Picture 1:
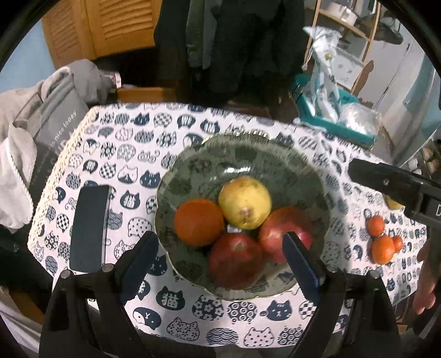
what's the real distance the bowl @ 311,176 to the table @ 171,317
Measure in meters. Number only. 0.288
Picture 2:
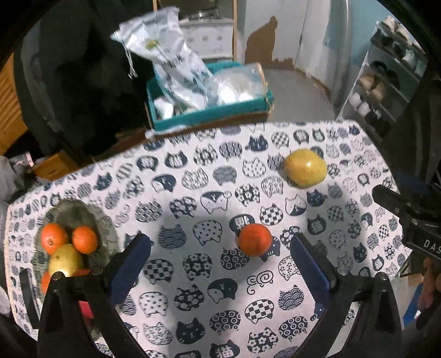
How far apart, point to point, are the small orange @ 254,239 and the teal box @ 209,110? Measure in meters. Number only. 0.323
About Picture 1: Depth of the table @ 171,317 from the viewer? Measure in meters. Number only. 0.167
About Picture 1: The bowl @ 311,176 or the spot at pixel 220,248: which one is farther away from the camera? bowl @ 311,176
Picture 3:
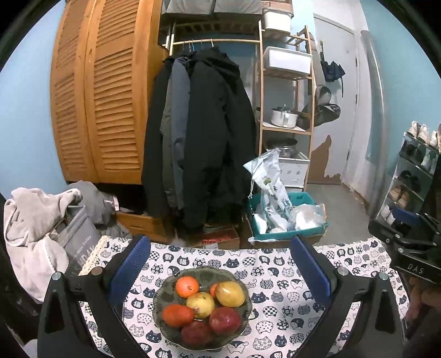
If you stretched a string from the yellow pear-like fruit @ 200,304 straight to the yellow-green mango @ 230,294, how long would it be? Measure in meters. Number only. 0.074
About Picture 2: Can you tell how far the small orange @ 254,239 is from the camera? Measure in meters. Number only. 0.199
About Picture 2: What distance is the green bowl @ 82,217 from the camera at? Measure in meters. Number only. 0.236
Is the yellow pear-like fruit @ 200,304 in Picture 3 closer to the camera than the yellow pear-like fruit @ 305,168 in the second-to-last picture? No
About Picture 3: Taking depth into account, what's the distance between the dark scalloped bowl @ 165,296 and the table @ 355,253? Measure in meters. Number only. 0.672
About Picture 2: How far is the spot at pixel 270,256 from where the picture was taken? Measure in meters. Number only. 0.223
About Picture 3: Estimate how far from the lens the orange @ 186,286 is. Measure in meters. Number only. 0.368
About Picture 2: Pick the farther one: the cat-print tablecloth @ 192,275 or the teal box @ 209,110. teal box
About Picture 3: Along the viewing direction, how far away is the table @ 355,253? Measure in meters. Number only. 0.448
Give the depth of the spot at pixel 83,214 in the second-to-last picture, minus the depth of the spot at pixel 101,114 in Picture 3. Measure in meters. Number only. -0.376
